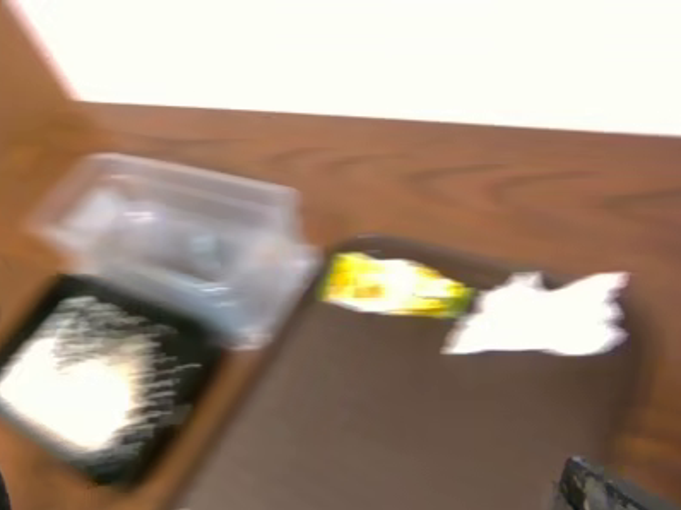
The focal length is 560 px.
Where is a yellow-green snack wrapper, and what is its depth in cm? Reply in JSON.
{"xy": [375, 284], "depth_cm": 54.9}
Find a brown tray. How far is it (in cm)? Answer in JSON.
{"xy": [361, 505], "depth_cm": 43.7}
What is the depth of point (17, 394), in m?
0.637
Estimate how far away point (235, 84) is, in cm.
81.3
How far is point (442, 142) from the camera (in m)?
0.653
